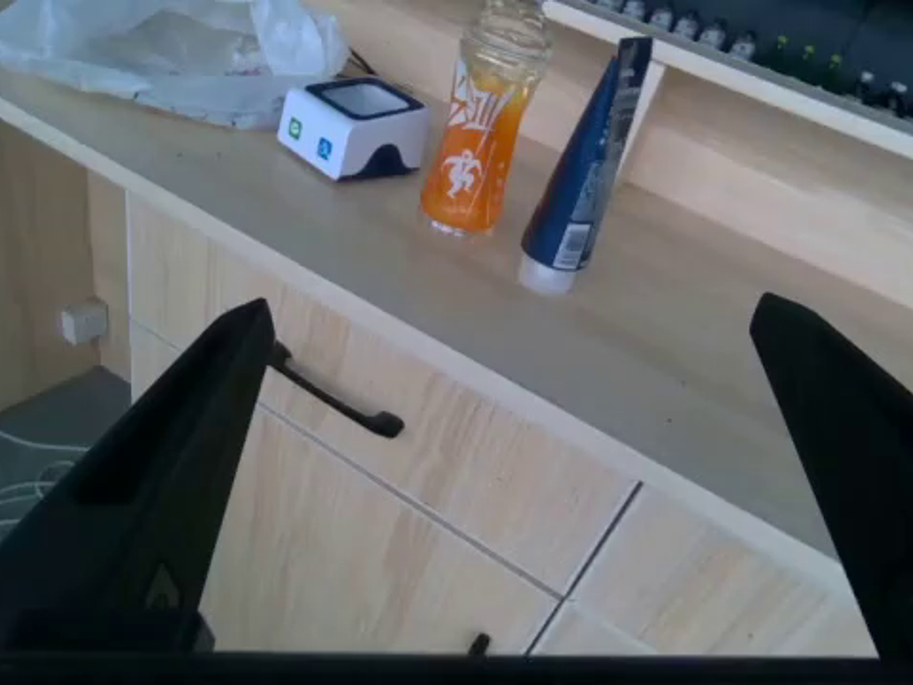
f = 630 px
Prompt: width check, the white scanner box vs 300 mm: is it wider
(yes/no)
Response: No.

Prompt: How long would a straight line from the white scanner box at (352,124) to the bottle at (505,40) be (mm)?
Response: 165 mm.

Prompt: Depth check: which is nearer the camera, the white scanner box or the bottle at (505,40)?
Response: The bottle.

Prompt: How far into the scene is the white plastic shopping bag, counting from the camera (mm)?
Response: 747 mm.

